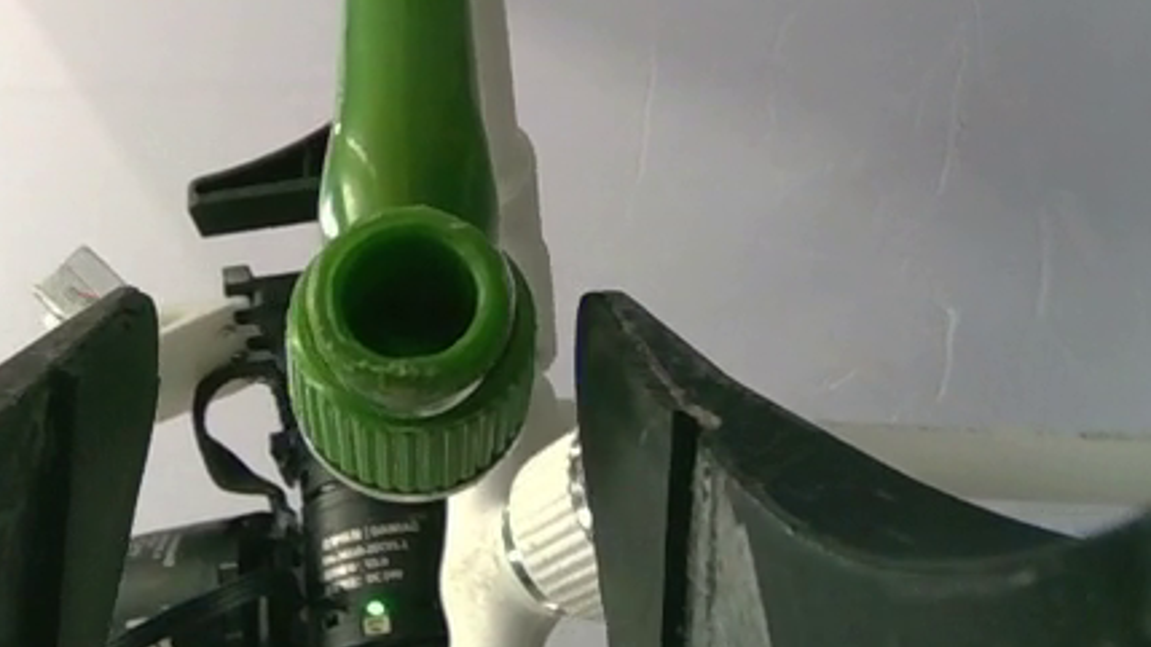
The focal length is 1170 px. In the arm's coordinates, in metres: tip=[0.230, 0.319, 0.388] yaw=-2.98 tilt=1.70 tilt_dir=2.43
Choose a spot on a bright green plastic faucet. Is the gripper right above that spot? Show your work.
Bright green plastic faucet: pixel (409, 318)
Where the gripper would land: right of the picture
Gap right in the picture ≈ -0.012 m
Gap up in the picture ≈ -0.002 m
Picture right, in the arm's axes = (cos(yaw), sin(yaw)) = (cos(-2.98), sin(-2.98)) = (-0.987, -0.161)
Picture up, in the arm's axes = (-sin(yaw), cos(yaw)) = (0.161, -0.987)
Move = gap right × picture right + gap up × picture up = -0.012 × (-0.987, -0.161) + (-0.002) × (0.161, -0.987) = (0.012, 0.004) m
Goal = tip + move = (0.230, 0.319) + (0.012, 0.004) = (0.242, 0.323) m
Distance to move = √(0.012² + 0.004²) = 0.013 m
Lined up (within 0.02 m)? 0.013 < 0.02, so yes
